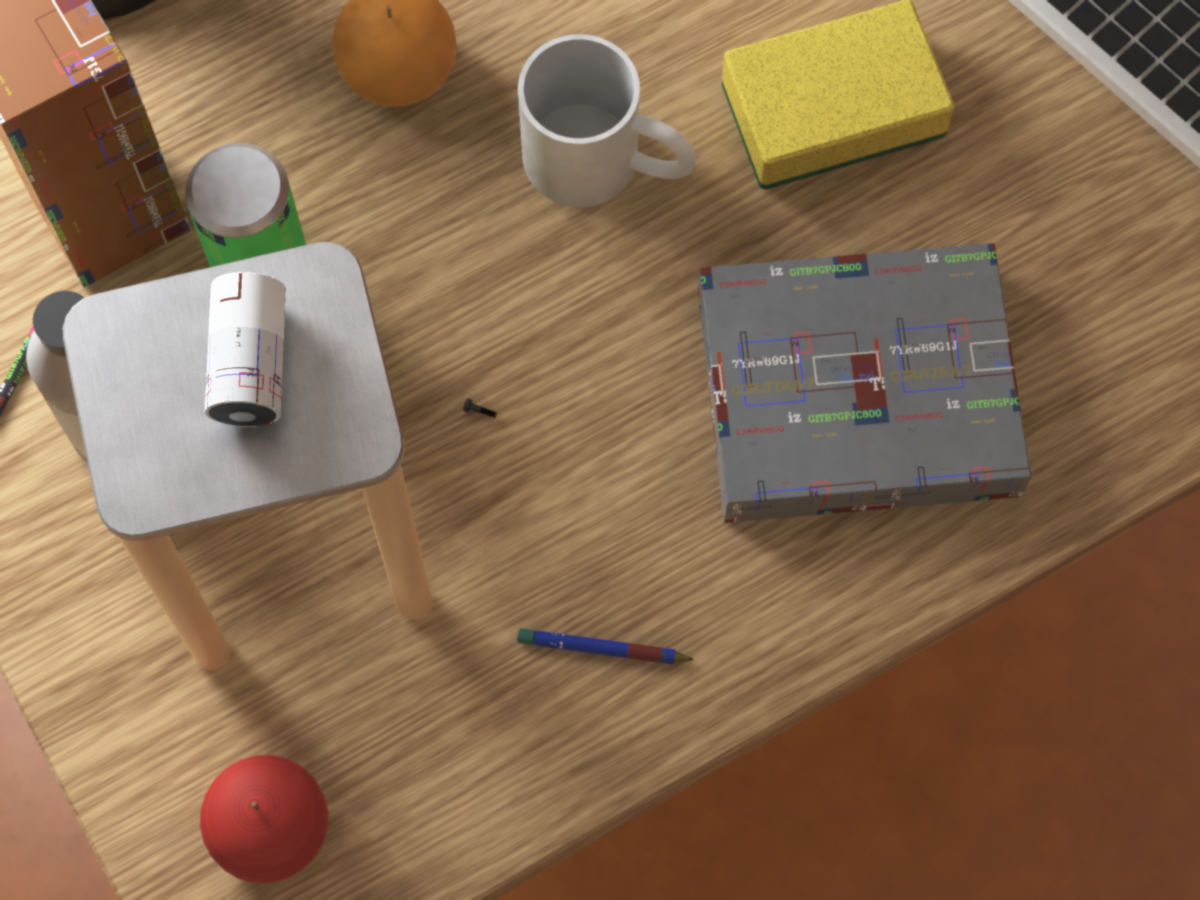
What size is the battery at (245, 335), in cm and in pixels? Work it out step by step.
True size ~ 6.7 cm
Edge pixels: (242, 426), (248, 273)
Size in the image = sqrt((248 - 242)**2 + (426 - 273)**2) = 153 px
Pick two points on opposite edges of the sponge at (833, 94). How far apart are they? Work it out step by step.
True size ~ 11.8 cm
Edge pixels: (736, 123), (937, 64)
Size in the image = sqrt((937 - 736)**2 + (123 - 64)**2) = 209 px
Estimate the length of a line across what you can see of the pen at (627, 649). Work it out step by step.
True size ~ 9.4 cm
Edge pixels: (518, 635), (693, 659)
Size in the image = sqrt((693 - 518)**2 + (659 - 635)**2) = 177 px
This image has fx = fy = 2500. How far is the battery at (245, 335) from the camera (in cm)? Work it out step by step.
Depth = focal length * true size / size in the image = 2500 * 6.7 / 153 = 109.5 cm
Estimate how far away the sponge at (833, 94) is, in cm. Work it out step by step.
Depth = focal length * true size / size in the image = 2500 * 11.8 / 209 = 141.1 cm
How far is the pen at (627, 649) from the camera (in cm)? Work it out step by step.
Depth = focal length * true size / size in the image = 2500 * 9.4 / 177 = 132.8 cm
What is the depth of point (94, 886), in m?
2.226
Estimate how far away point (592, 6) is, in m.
1.456
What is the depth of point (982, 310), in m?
1.356
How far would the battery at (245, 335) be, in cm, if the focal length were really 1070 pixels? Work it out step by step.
Depth = focal length * true size / size in the image = 1070 * 6.7 / 153 = 46.9 cm
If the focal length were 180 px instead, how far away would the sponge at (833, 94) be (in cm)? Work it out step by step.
Depth = focal length * true size / size in the image = 180 * 11.8 / 209 = 10.2 cm
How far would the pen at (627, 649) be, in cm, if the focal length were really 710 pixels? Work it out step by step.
Depth = focal length * true size / size in the image = 710 * 9.4 / 177 = 37.7 cm
